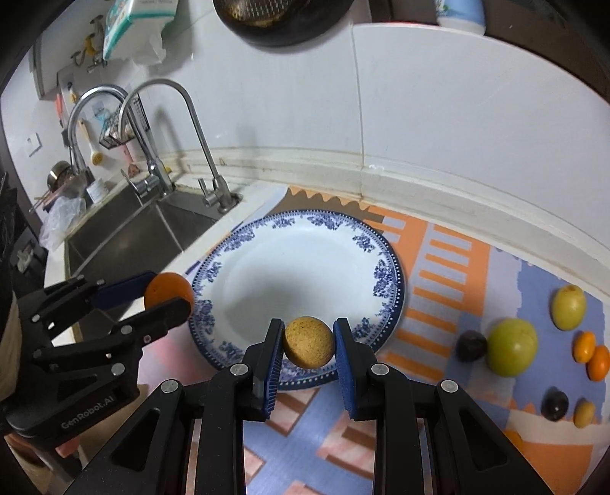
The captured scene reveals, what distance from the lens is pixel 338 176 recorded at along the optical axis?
1.075 ft

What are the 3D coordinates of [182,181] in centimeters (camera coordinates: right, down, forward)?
(-32.7, -20.9, 51.9)

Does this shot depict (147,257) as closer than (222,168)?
Yes

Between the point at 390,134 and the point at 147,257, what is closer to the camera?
the point at 390,134

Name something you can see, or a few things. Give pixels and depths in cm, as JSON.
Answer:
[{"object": "round tan fruit", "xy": [309, 342], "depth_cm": 10.0}]

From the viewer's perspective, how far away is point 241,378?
6.8 centimetres

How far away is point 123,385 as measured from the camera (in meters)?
0.063

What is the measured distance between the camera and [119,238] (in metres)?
0.426

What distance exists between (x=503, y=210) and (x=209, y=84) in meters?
0.515

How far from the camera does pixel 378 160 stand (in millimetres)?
288

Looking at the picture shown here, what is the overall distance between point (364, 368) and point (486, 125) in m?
0.274

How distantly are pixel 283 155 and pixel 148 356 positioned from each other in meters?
0.353

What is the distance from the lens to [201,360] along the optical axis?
0.190 meters

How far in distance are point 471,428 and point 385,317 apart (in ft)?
0.465

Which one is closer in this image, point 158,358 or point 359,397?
point 359,397

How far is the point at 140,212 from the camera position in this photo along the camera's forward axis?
490 mm

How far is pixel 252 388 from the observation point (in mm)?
68

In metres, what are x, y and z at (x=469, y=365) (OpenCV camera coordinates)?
(0.135, 0.087, 0.150)
